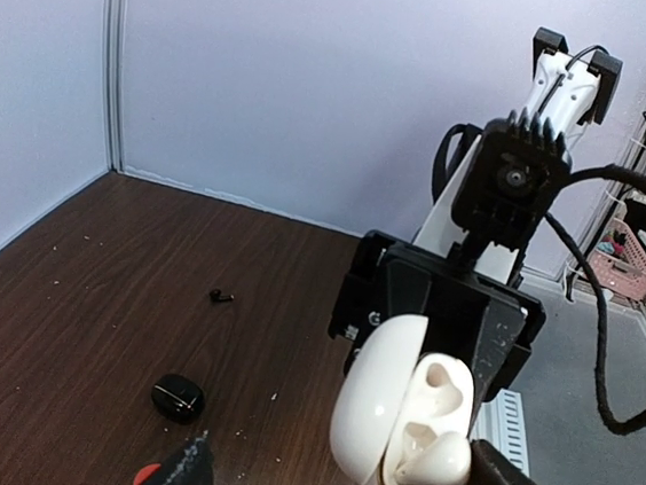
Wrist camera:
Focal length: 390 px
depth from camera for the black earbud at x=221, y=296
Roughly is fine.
52 cm.
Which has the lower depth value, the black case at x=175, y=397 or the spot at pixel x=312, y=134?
The black case at x=175, y=397.
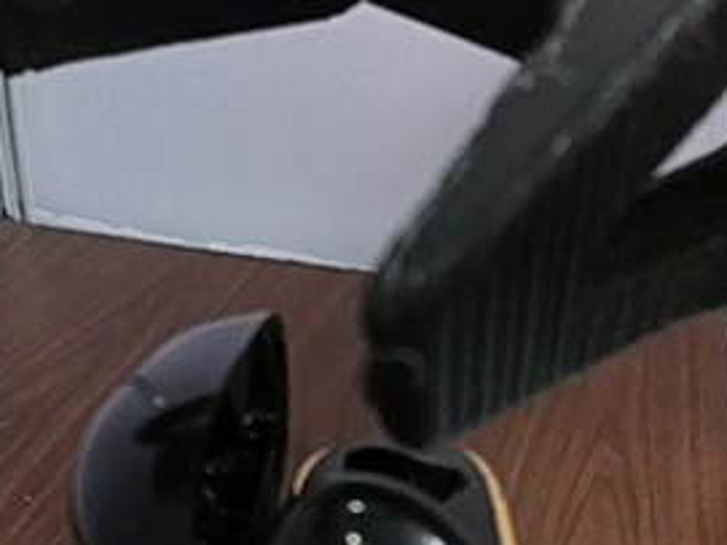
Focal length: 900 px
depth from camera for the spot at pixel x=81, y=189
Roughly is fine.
90 cm.
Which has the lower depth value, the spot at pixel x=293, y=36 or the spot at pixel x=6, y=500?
The spot at pixel x=6, y=500.
